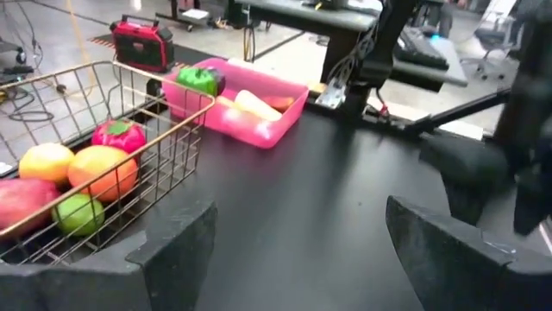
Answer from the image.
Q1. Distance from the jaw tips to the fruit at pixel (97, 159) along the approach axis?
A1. Approx. 221 millimeters

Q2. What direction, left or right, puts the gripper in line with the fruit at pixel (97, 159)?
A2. Left

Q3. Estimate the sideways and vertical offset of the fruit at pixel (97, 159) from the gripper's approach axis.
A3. 233 millimeters to the left, 62 millimeters down

